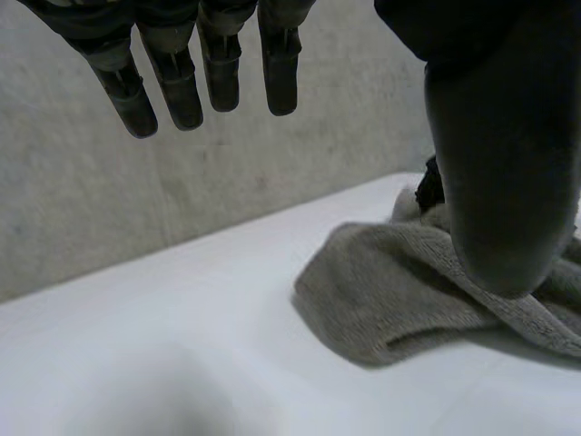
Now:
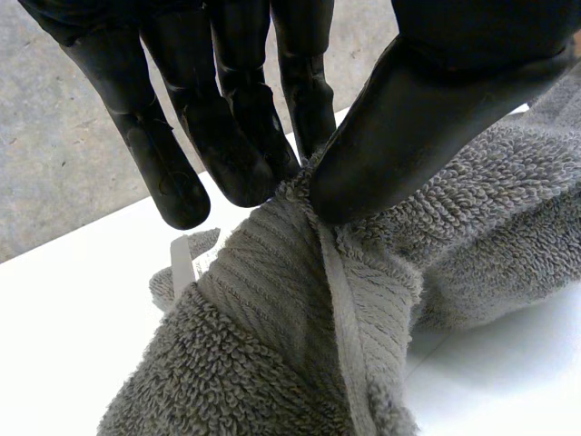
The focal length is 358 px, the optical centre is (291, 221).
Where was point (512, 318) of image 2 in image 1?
out of view
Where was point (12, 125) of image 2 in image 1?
out of view
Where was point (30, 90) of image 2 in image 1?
out of view
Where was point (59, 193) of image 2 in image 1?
[6, 259]
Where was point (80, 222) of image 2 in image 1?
[22, 292]
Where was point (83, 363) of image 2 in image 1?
out of view
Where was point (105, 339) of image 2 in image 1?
out of view
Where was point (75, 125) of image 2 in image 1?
[39, 193]
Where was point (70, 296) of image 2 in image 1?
out of view
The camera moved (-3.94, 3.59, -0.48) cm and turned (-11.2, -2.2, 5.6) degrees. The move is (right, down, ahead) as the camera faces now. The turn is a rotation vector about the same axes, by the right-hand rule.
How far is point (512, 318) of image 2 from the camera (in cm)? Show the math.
In image 1: out of view, so can't triangulate
Depth by eye ≈ 24.2 cm
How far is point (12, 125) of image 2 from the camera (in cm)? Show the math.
In image 1: out of view, so can't triangulate
Depth by eye ≈ 49.3 cm
